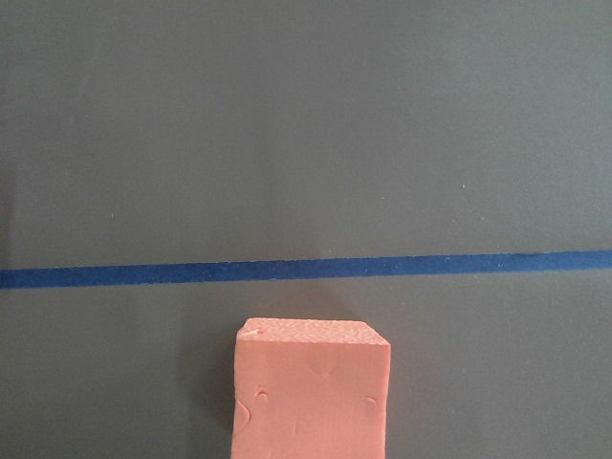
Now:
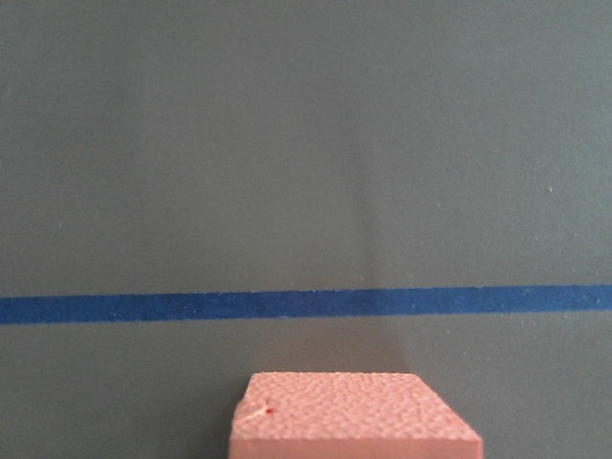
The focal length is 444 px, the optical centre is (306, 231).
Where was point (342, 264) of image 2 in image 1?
[315, 241]
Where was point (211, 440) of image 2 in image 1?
[223, 366]
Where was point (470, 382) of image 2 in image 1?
[407, 324]
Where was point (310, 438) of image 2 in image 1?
[284, 341]
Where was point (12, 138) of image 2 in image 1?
[76, 152]
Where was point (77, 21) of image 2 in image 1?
[121, 67]
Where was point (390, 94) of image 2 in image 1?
[348, 118]
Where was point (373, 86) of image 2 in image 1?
[336, 113]
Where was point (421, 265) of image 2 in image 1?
[371, 241]
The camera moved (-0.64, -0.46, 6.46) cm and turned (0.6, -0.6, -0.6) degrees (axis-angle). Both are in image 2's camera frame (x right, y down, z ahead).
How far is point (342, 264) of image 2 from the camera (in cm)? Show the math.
Match in image 1: (315, 241)
Lens distortion: small
Corrected for the turn = (315, 241) rotated by (-0.6, 0.6, 0.6) degrees = (320, 246)
Parallax in x = 320 - 342 = -22 px
Pixels from centre = 320 - 306 = 14 px
Depth = (focal length · move right - pixels from centre · move ahead) / parallax = (444 · (-0.64) - 14 · 6.46) / (-22) = (-284.16 - 90.44) / (-22) = -374.6 / (-22) = 17.0 cm
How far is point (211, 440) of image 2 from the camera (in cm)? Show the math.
Match in image 1: (223, 366)
Lens distortion: small
Corrected for the turn = (223, 366) rotated by (-0.6, 0.6, 0.6) degrees = (226, 370)
Parallax in y = 370 - 440 = -70 px
Pixels from centre = 370 - 231 = 139 px
Depth = (focal length · move down - pixels from centre · move ahead) / parallax = (444 · (-0.46) - 139 · 6.46) / (-70) = (-204.24 - 897.94) / (-70) = -1102.18 / (-70) = 15.7 cm
